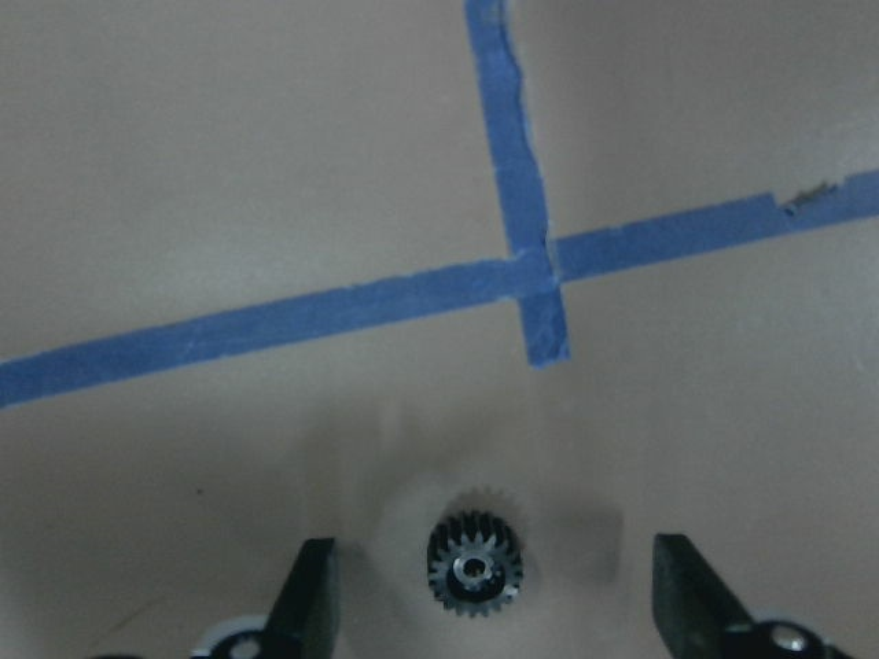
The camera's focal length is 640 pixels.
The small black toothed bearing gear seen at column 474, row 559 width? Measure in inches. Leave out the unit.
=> 0.9
